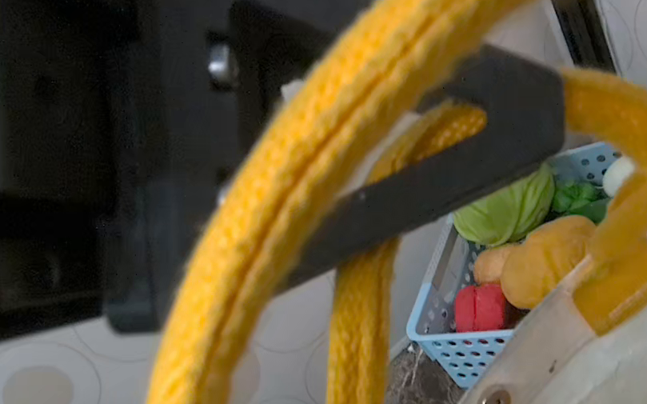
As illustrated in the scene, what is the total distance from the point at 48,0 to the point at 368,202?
55mm

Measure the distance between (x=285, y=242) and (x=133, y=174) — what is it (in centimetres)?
4.1

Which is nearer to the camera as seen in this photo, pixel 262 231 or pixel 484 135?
pixel 262 231

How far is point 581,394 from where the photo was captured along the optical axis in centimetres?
21.2

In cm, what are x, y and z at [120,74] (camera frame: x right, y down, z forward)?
(-3.3, -1.9, 9.8)

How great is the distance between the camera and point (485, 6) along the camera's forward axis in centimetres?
6.7

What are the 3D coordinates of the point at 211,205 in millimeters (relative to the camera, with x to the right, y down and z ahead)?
(-18, 1, 96)

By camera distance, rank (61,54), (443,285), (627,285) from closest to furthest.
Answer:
(61,54), (627,285), (443,285)

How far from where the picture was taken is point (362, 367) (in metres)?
0.098

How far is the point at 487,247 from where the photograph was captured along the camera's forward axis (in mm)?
547

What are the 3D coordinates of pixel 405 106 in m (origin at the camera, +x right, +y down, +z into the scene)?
(0.010, -0.010, 0.066)

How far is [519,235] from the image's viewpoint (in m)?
0.486

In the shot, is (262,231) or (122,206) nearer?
(262,231)

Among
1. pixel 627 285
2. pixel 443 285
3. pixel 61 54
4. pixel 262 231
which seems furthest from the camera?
pixel 443 285

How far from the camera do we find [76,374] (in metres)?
0.535

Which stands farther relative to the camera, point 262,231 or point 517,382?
point 517,382

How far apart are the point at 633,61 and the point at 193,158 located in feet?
2.059

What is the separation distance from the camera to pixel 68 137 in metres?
0.086

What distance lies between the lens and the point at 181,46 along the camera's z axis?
0.096 metres

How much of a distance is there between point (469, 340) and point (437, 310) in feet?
0.216

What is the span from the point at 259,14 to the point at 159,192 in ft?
0.113

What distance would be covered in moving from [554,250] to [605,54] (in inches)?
12.21

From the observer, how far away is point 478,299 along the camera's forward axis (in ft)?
1.528
